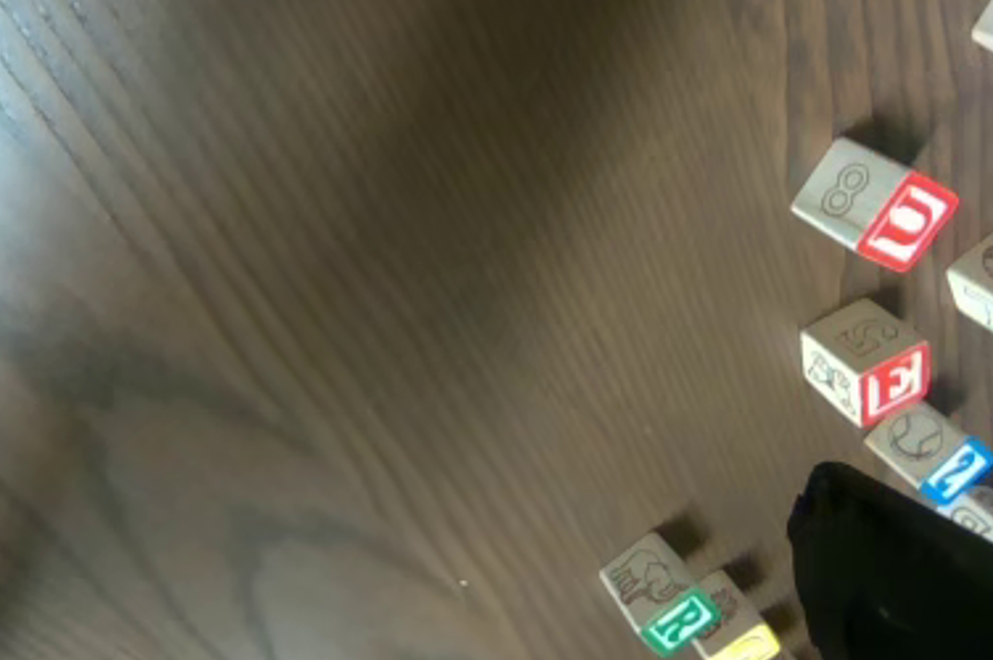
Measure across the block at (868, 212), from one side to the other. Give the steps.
Physical span ≈ 3.0 cm
Edge pixels: (847, 247), (899, 164)
Apparent span = √((899 - 847)² + (247 - 164)²) = 98 px
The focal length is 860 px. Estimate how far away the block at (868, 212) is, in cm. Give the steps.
Distance from the camera = focal length × physical span / apparent span = 860 × 3.0 / 98 = 26.3 cm
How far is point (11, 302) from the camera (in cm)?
22.9
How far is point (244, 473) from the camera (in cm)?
28.0
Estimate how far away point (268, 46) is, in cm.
21.9
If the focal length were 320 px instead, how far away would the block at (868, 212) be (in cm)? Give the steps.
Distance from the camera = focal length × physical span / apparent span = 320 × 3.0 / 98 = 9.8 cm
